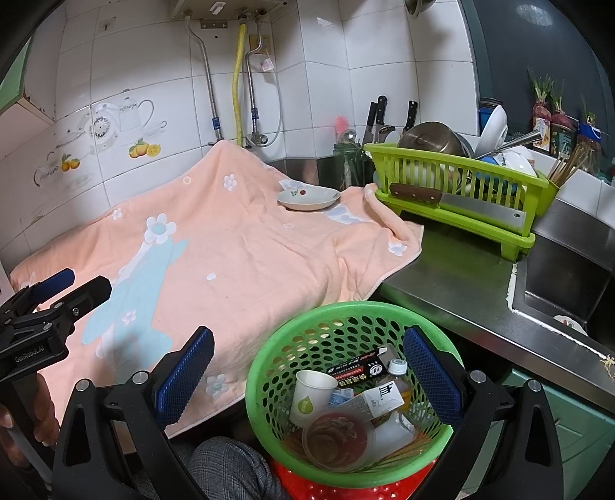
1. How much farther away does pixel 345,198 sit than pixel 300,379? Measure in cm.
31.5
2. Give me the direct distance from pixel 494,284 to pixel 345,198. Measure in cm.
45.5
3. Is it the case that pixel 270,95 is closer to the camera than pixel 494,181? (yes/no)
No.
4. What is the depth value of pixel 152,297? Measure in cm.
35.5
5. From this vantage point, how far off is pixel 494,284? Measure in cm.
30.1
